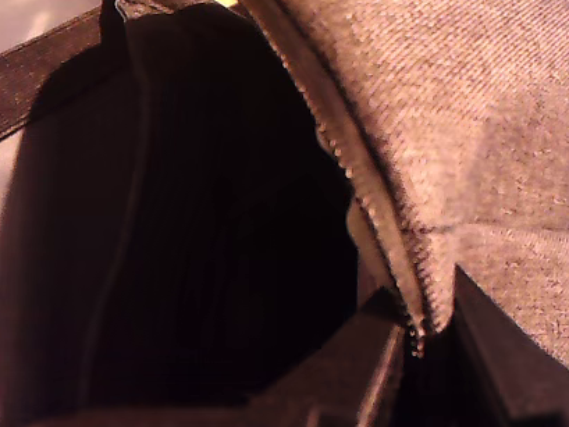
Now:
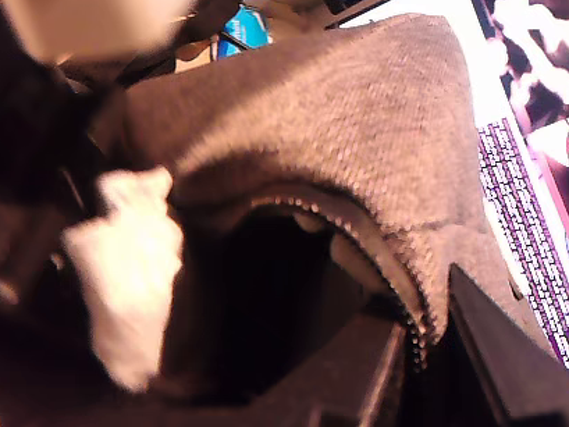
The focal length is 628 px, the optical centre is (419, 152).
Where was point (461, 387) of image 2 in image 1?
on the gripper
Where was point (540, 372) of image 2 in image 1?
on the gripper
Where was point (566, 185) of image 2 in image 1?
out of view
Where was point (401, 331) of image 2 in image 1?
on the gripper
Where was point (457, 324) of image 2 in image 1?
on the gripper
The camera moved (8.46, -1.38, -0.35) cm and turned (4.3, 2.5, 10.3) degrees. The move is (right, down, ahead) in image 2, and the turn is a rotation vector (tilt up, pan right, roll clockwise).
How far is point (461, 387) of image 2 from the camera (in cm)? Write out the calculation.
Same point in image 1: it moves with the camera, so can't triangulate
Estimated depth: about 10.1 cm
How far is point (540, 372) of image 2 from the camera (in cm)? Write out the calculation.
Same point in image 1: it moves with the camera, so can't triangulate
Estimated depth: about 8.7 cm
